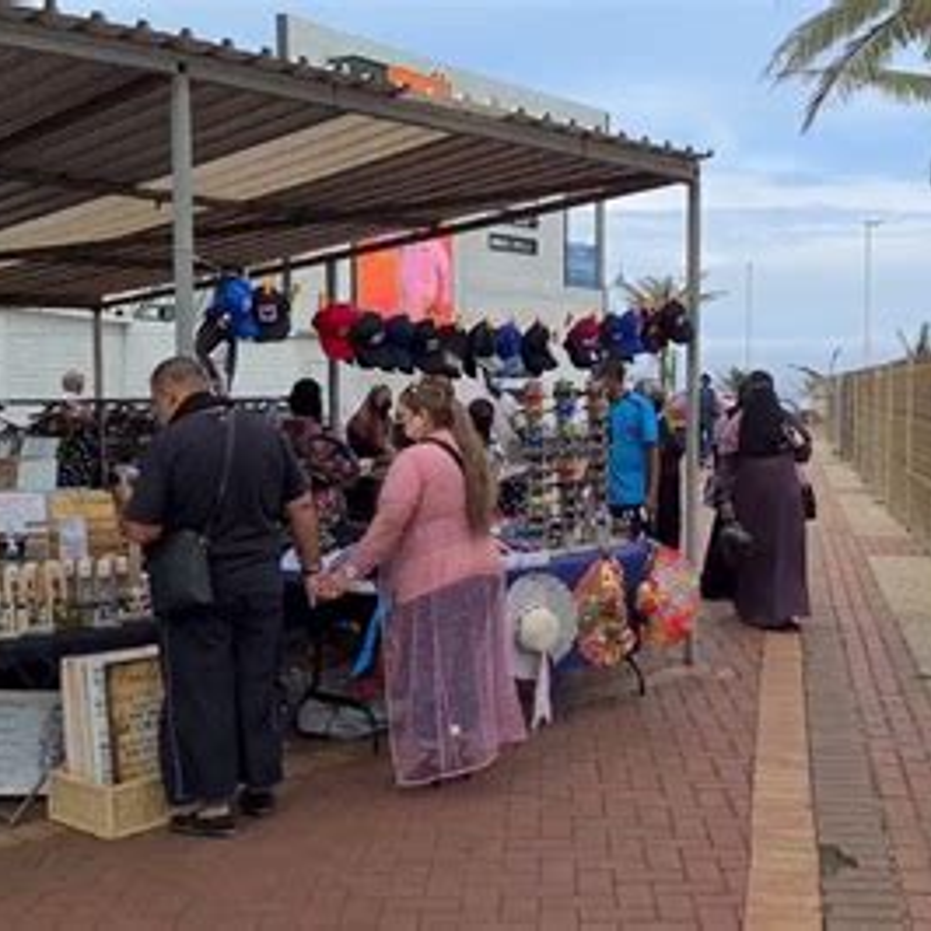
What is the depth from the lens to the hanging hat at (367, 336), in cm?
1064.1
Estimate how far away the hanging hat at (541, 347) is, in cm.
1098.4
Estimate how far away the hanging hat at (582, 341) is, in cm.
1031.2
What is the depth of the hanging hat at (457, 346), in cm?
1080.1
